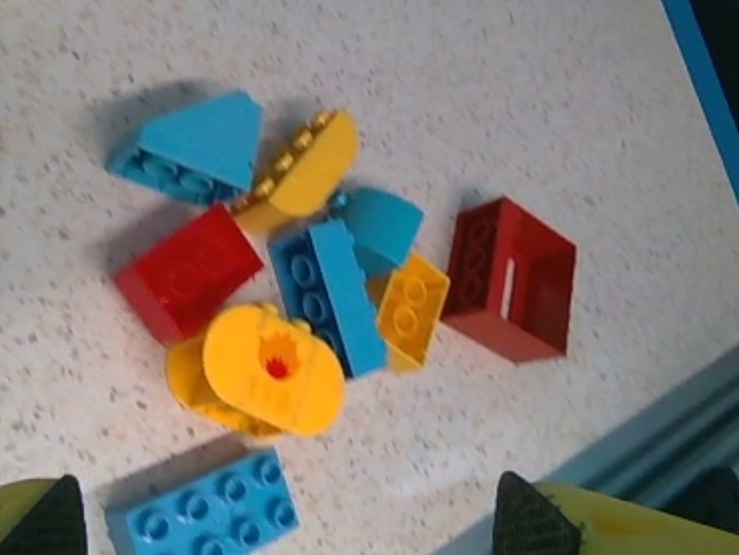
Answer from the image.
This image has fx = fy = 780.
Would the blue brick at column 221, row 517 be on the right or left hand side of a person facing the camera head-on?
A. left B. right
B. right
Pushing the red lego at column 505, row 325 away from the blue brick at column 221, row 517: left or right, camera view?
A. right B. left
A. right
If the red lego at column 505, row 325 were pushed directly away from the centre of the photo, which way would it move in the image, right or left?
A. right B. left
A. right
